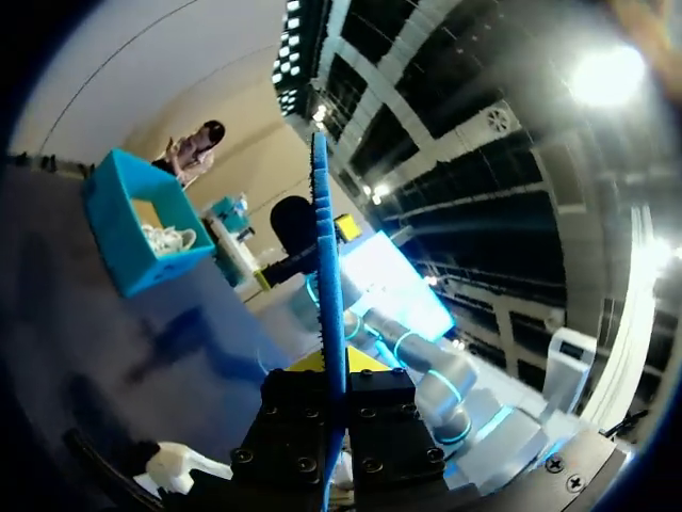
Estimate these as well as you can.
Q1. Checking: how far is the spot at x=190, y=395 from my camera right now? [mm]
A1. The depth is 329 mm.

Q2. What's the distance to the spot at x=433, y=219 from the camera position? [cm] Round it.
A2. Estimated at 482 cm.

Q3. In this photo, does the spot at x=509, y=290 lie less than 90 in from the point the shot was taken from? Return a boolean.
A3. False

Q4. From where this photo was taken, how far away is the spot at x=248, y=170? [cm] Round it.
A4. 230 cm from the camera.

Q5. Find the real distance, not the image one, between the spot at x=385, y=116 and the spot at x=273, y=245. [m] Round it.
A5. roughly 3.63 m

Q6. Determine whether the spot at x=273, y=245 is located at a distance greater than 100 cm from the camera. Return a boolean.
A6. True

